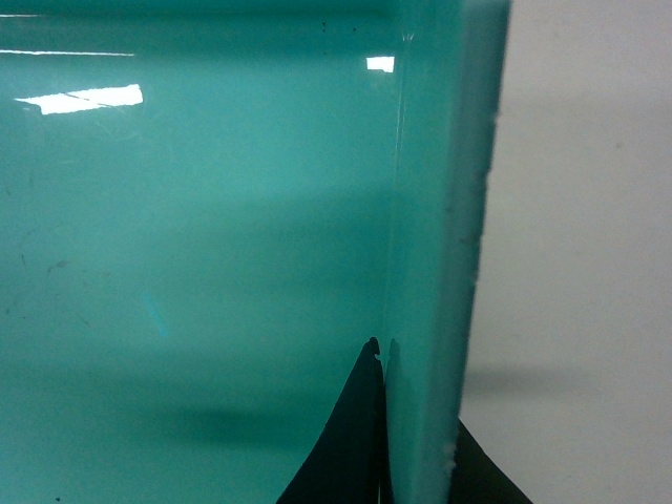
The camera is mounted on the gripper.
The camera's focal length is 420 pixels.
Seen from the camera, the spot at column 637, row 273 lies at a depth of 7 inches.
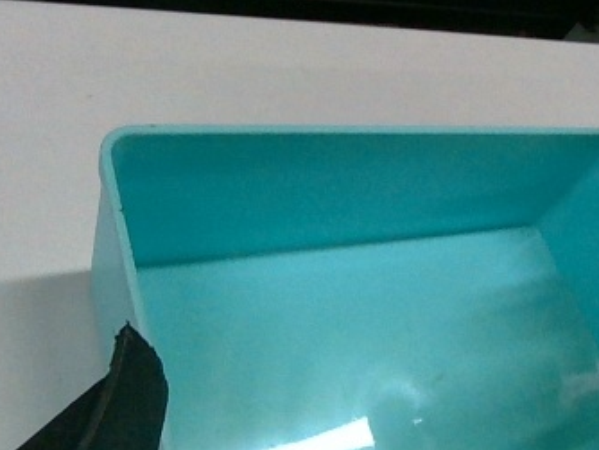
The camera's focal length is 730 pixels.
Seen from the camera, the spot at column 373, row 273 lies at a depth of 17 inches.
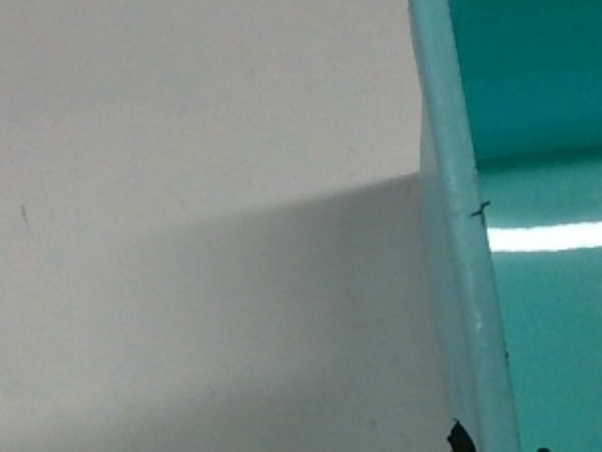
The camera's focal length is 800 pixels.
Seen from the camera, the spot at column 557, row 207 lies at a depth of 7 inches.
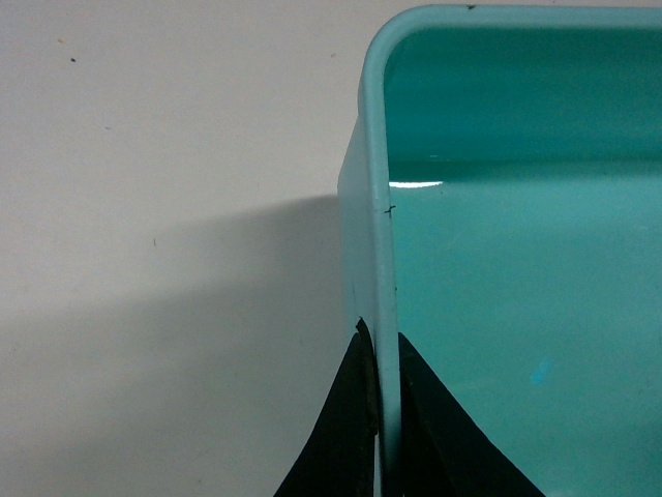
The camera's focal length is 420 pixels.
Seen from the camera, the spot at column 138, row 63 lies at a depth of 8 inches.
